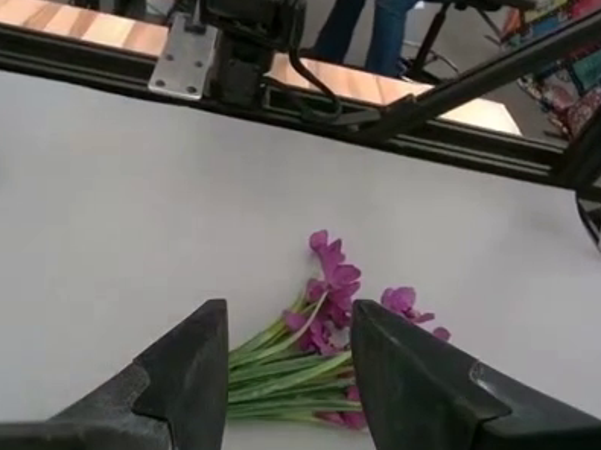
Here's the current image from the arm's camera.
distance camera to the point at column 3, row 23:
46.4 centimeters
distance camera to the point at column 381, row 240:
41.0 centimeters
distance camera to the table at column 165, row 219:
35.9 centimeters
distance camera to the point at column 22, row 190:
34.0 centimeters
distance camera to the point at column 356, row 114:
50.5 centimeters
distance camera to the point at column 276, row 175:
43.0 centimeters
